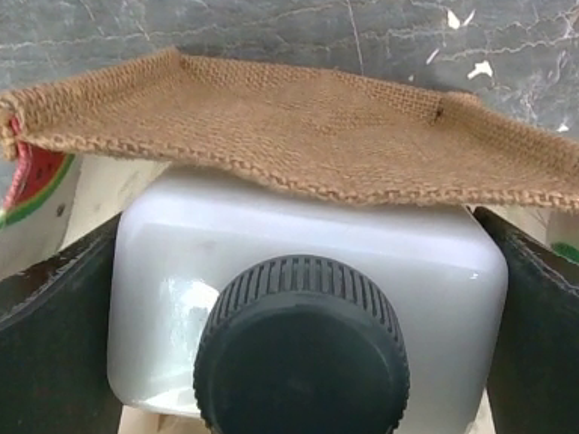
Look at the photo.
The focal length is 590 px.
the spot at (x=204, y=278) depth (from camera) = 10.6 cm.
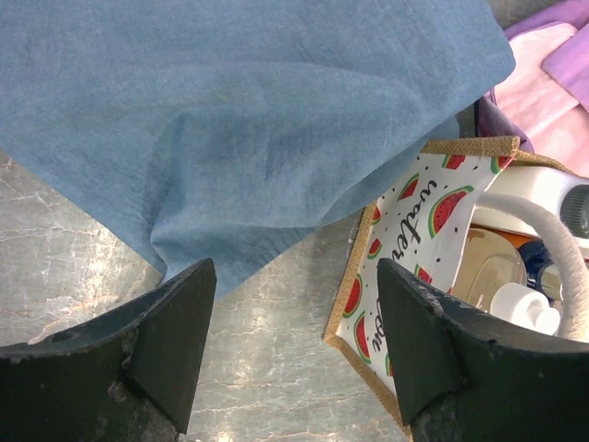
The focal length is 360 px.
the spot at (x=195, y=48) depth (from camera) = 30.8 cm.
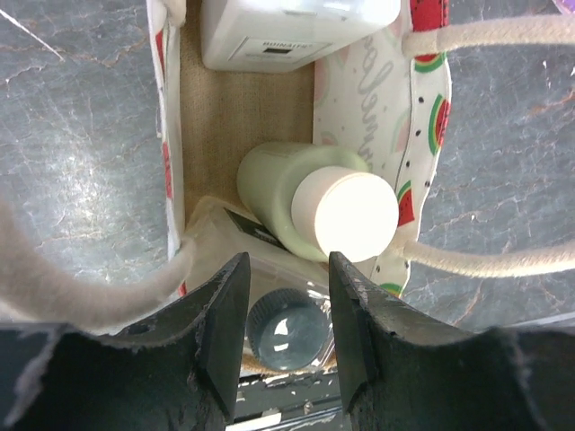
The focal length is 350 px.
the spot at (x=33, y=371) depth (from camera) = 3.2 cm.
